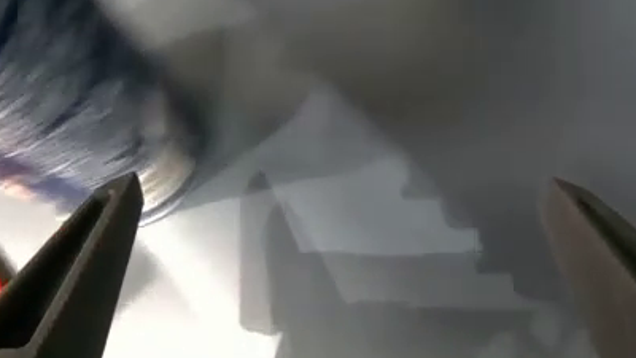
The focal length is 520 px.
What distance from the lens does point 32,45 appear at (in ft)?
0.35

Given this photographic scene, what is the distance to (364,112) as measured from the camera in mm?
229

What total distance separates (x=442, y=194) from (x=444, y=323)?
53 mm

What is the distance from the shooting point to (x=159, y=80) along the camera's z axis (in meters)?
0.17

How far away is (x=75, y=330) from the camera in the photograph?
8.4cm

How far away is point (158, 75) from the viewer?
0.578ft

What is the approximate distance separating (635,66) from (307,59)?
0.14 metres

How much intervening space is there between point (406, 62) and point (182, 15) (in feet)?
0.34

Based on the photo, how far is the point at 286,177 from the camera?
0.22 m

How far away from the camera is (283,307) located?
8.11 inches

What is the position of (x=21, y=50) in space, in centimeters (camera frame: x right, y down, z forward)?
(-6.0, -2.6, 10.5)

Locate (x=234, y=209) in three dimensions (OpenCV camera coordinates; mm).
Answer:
(-35, 13, 217)

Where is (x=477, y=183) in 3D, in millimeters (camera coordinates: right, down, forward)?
(67, 2, 220)

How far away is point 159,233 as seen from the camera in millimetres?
215

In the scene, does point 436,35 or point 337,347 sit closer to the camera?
point 337,347

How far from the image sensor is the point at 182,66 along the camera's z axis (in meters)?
0.23

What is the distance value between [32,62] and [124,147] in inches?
1.97

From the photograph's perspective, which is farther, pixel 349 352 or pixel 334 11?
pixel 334 11

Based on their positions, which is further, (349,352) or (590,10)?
(590,10)

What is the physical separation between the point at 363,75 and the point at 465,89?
45 mm

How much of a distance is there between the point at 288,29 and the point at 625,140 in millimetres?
154
